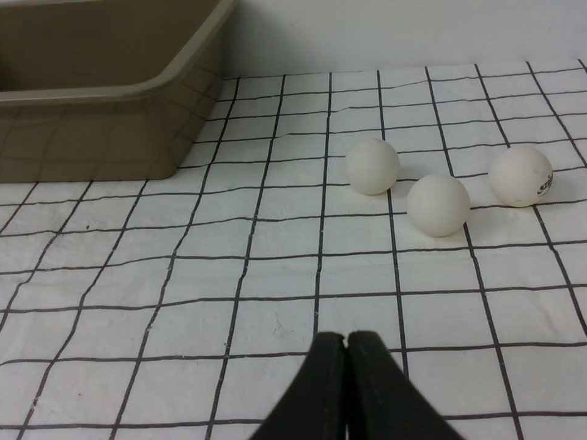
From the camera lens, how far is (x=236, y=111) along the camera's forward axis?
529 mm

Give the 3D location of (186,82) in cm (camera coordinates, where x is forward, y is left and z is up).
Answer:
(43.8, 8.3, 10.6)

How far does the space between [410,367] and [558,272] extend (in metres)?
0.111

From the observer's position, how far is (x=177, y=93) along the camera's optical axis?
42.3 cm

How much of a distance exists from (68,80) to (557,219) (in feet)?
1.629

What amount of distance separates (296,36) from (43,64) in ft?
0.866

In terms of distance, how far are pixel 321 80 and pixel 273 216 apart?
216 millimetres

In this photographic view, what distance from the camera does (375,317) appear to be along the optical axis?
1.009 ft

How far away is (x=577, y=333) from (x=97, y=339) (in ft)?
0.863

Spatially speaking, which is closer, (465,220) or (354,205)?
(465,220)

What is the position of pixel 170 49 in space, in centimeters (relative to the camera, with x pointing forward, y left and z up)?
(56.2, 12.0, 16.9)

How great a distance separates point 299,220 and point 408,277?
0.308 feet

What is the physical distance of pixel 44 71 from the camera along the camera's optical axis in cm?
59.9

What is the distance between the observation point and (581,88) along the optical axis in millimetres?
478

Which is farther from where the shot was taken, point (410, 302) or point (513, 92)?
point (513, 92)

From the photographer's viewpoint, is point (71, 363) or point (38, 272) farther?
point (38, 272)

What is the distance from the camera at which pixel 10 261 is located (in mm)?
393

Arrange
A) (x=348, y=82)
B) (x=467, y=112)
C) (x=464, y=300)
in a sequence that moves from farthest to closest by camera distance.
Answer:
1. (x=348, y=82)
2. (x=467, y=112)
3. (x=464, y=300)

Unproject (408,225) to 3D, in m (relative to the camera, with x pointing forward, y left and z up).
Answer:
(0.367, -0.077, -0.004)

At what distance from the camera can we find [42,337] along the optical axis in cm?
33.2

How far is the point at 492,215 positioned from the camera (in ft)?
1.193

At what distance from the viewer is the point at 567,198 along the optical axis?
14.44 inches

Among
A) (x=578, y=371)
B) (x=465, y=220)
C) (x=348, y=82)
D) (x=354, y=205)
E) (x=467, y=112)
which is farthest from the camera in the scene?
(x=348, y=82)
